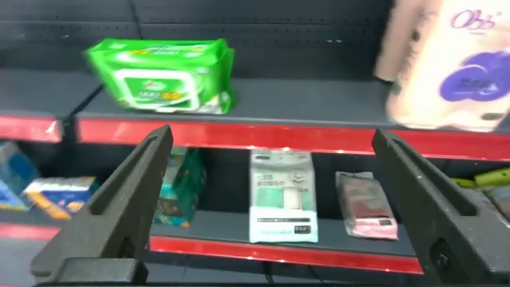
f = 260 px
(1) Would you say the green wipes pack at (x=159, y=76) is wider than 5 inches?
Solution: no
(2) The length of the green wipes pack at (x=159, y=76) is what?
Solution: approximately 7.4 inches
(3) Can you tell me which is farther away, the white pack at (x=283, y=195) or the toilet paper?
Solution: the white pack
